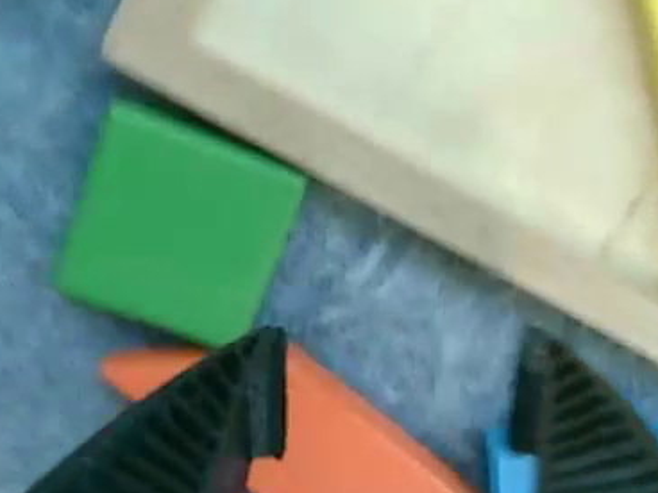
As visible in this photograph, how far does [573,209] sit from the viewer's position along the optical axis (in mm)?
135

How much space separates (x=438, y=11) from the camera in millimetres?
129

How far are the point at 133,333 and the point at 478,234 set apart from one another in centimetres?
6.7

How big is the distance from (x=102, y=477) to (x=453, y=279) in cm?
7.3

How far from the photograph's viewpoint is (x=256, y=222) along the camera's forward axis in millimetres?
135

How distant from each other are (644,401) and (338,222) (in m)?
0.06

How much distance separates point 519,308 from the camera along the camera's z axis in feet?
0.47

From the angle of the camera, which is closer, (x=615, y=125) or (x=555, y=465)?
(x=555, y=465)

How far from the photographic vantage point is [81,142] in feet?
0.47

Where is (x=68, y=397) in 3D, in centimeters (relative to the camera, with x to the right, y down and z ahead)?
(-4.9, 2.9, 15.6)

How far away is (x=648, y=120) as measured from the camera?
13.0 centimetres

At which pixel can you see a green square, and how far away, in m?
(181, 220), 0.135 m

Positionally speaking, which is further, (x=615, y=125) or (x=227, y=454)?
(x=615, y=125)

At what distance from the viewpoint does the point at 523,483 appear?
143mm

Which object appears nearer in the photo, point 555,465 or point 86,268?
point 555,465

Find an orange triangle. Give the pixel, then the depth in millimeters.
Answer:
(342, 451), 144 millimeters

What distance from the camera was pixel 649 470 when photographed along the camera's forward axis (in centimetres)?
9.3

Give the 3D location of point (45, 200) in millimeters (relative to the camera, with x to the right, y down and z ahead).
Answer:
(-51, -8, 145)

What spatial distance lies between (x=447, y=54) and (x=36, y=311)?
8.8 cm
